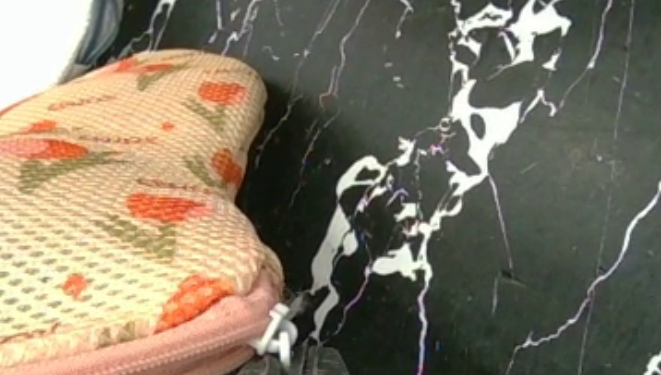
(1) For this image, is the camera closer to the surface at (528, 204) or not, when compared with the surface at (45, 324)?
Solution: no
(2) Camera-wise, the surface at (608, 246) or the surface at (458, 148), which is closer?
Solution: surface at (608, 246)
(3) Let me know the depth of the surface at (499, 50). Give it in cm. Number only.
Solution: 25.4
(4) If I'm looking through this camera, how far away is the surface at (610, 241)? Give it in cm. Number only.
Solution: 20.8
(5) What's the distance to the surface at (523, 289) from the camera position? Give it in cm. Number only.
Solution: 22.1
